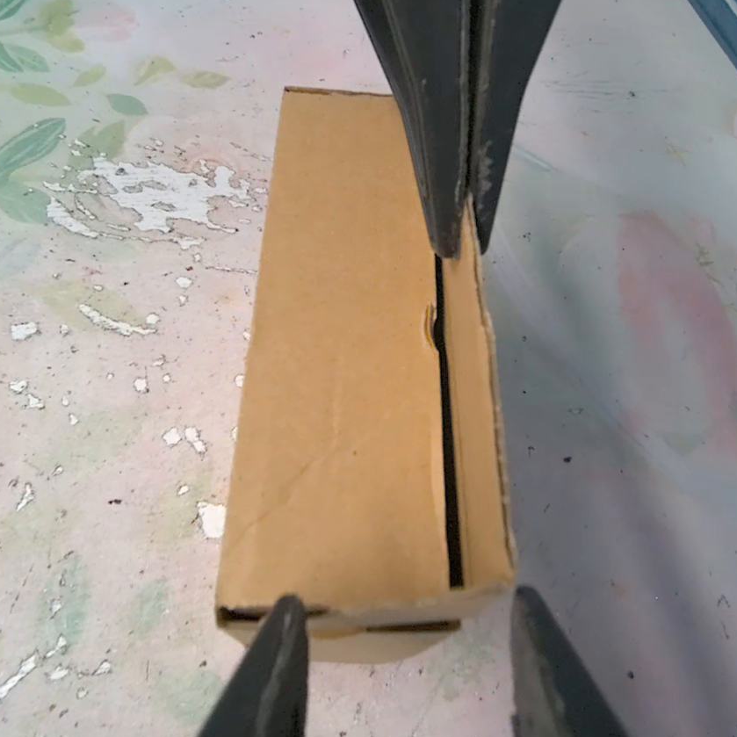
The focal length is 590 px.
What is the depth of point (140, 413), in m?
0.288
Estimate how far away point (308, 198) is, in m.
0.165
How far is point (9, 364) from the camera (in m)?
0.287
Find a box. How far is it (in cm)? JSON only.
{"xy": [369, 464], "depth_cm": 13.1}
